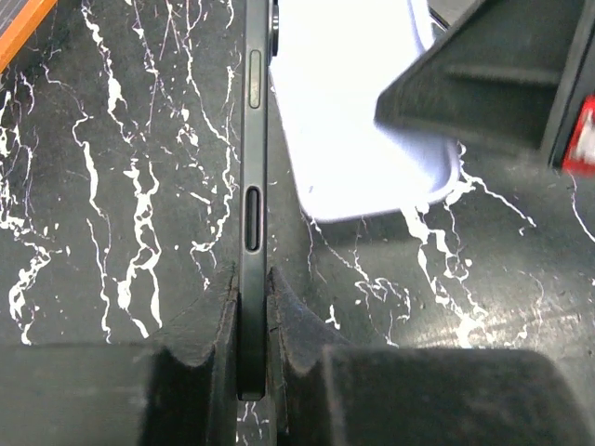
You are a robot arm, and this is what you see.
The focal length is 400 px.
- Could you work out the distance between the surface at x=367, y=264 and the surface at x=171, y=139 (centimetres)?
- My estimate is 17 cm.
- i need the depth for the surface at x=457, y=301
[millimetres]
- Depth: 258 mm.
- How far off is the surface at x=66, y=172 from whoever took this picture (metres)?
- The camera is 0.31 m from the surface at x=66, y=172.
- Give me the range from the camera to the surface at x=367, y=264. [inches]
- 11 in or so.
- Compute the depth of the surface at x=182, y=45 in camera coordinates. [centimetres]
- The depth is 30 cm.
